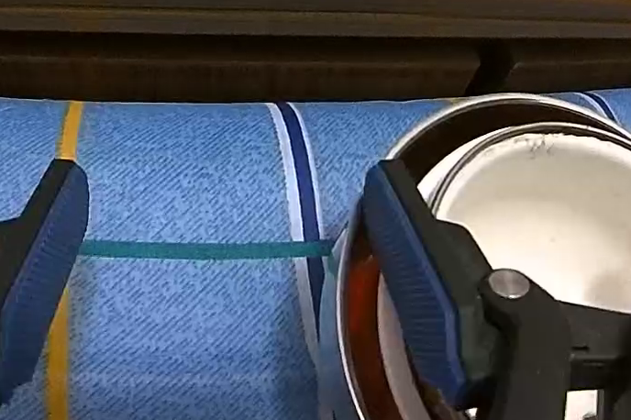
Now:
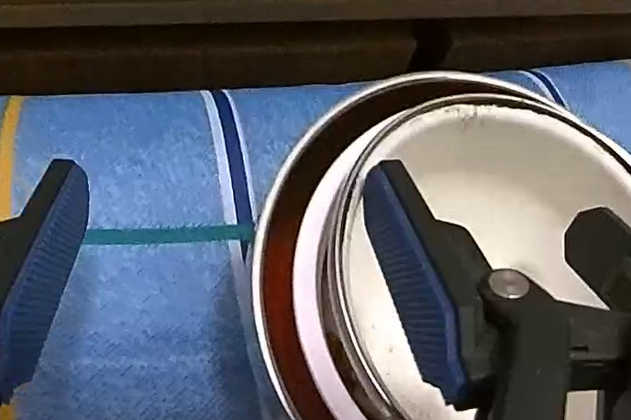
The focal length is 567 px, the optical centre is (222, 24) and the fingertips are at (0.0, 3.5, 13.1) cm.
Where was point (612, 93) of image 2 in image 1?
out of view
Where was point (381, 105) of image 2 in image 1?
[463, 126]
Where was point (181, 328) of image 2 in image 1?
[244, 347]
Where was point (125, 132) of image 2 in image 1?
[191, 144]
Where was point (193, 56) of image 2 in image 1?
[258, 68]
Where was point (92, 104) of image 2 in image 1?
[158, 113]
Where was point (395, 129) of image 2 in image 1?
[480, 151]
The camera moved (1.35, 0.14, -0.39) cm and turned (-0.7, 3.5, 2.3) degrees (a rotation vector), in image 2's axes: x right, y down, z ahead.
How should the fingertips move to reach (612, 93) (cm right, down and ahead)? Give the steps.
Match in image 1: out of view, so can't triangulate
Estimated depth: about 24.0 cm
Right of the camera: about 20.1 cm
Down from the camera: about 3.5 cm
Offset = (right, down, depth) - fingertips = (20.1, 3.5, 24.0) - (0.0, 3.5, 13.1) = (20.1, 0.0, 10.9) cm
Between the fingers? no
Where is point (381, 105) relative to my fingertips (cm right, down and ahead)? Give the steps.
Match in image 1: (463, 126)
Lens distortion: too large to triangulate
Estimated depth: about 15.2 cm
Right of the camera = (x - centre x) * depth / focal length = (381 - 222) * 15.2 / 567 = 4.3 cm
Down from the camera = (y - centre y) * depth / focal length = (105 - 24) * 15.2 / 567 = 2.2 cm
Offset = (right, down, depth) - fingertips = (4.3, 2.2, 15.2) - (0.0, 3.5, 13.1) = (4.3, -1.3, 2.1) cm
Between the fingers? no
